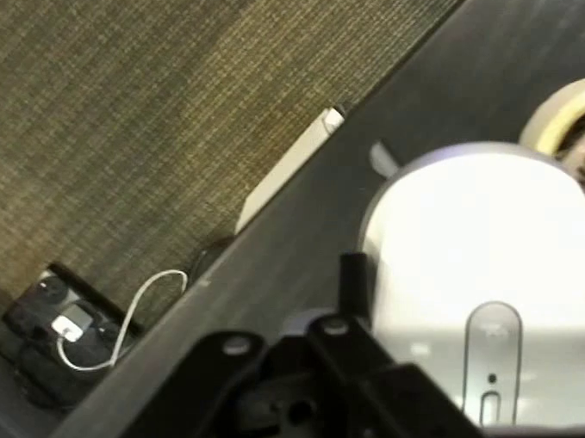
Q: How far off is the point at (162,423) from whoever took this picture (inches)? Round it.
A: 4 in
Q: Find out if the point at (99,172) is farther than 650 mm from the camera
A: yes
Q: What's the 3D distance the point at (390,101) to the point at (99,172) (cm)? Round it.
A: 83 cm
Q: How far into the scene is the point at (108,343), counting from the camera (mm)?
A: 1049 mm
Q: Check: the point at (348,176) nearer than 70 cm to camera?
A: yes
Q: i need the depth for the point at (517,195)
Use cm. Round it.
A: 14 cm
